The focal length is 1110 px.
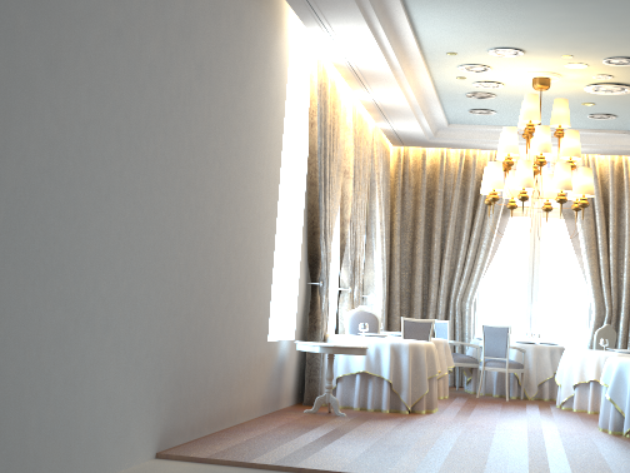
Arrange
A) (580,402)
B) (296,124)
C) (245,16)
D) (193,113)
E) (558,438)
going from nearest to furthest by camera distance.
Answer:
1. (193,113)
2. (245,16)
3. (558,438)
4. (296,124)
5. (580,402)

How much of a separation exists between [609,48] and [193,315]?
6.29 meters

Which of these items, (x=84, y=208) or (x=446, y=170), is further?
(x=446, y=170)

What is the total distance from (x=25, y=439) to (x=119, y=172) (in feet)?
6.22

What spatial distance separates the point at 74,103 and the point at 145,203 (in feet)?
4.69

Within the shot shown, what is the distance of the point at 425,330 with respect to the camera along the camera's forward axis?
1515cm

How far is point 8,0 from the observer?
549cm

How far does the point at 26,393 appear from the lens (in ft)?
19.8

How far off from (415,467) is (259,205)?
11.2 feet

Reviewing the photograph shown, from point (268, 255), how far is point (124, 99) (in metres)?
4.49

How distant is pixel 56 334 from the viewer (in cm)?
636

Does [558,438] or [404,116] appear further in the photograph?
[404,116]

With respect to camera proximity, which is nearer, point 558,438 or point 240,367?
point 240,367

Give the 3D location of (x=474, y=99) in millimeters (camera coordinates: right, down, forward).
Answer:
(2321, -1996, 16086)

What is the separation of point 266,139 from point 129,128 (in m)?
3.88

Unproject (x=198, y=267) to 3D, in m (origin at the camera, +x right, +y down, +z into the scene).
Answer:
(-0.95, 0.25, 9.02)

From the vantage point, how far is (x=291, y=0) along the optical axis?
1057 centimetres

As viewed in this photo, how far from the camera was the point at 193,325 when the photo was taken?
354 inches

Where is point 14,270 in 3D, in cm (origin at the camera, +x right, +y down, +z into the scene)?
(-156, 18, 577)

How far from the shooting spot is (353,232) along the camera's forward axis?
15819 mm

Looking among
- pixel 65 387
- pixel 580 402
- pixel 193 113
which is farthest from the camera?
pixel 580 402

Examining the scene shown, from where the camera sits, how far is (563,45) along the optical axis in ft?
41.4

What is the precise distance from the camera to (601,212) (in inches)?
735
